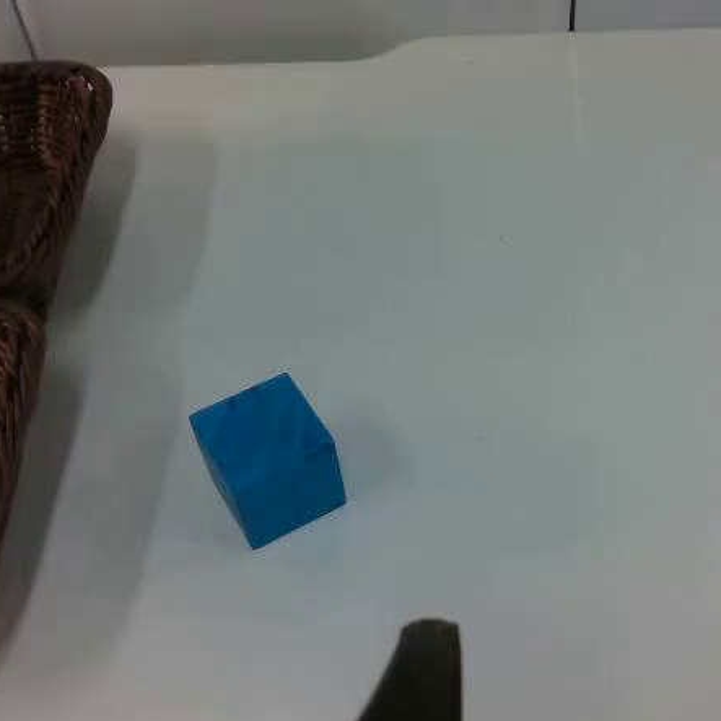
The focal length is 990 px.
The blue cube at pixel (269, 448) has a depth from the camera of 43 cm.
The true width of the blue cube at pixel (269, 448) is 5 cm.
